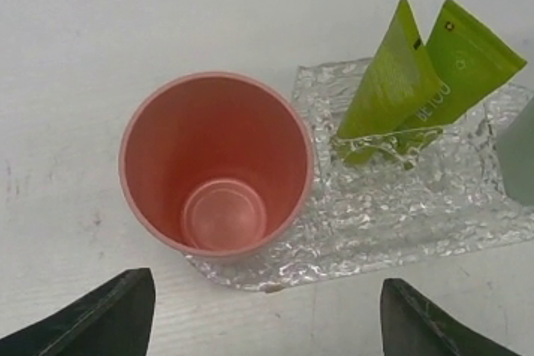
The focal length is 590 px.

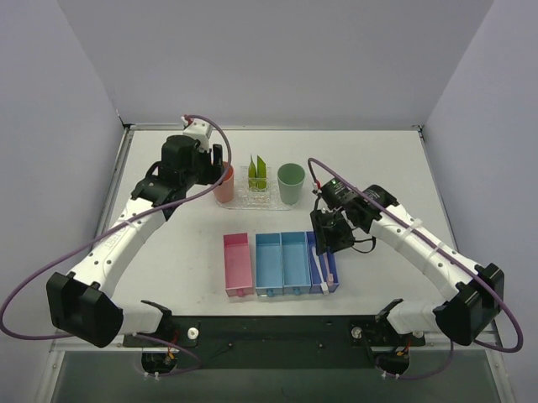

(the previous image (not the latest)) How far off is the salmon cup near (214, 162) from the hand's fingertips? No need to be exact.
232 millimeters
